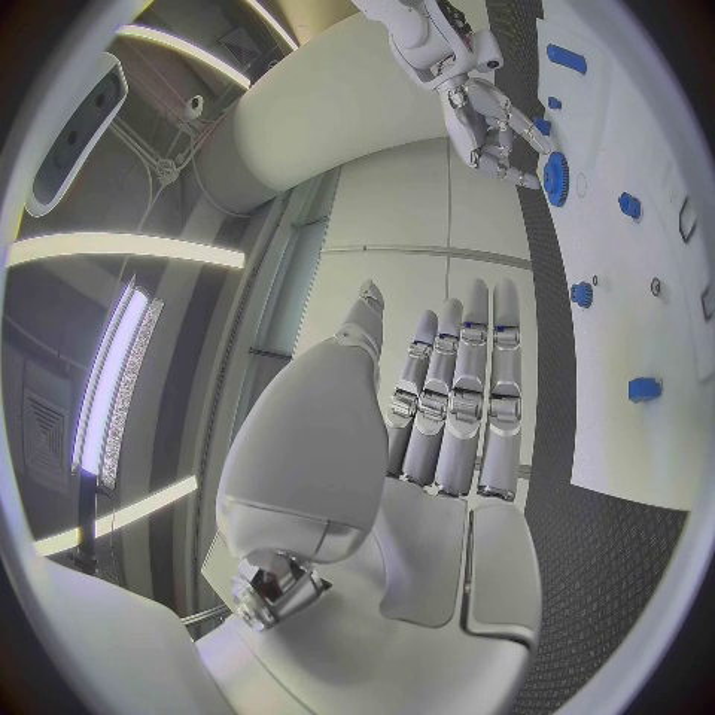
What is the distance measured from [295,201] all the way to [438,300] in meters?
1.879

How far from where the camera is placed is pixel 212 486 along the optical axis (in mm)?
1546

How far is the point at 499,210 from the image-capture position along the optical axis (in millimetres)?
866

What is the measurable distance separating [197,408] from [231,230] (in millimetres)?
1385

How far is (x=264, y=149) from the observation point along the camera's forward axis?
102.8 centimetres

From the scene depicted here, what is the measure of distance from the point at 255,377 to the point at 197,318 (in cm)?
73.9

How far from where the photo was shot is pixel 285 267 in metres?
1.956

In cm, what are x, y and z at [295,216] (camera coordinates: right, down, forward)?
(-72.9, -128.2, 198.1)

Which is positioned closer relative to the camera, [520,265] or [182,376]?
[520,265]

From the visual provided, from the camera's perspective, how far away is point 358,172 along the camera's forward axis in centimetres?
129.8

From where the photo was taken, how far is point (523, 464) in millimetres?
683

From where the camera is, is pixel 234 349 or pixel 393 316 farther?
pixel 234 349

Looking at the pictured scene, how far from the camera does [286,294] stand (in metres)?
1.885

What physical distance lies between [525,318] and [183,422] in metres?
2.583

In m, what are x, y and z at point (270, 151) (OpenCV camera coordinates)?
(-0.636, -1.175, 1.049)

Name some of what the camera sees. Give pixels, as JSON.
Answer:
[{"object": "gear", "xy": [556, 178]}]

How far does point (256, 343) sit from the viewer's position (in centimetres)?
195.0

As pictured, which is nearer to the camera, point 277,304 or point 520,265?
point 520,265
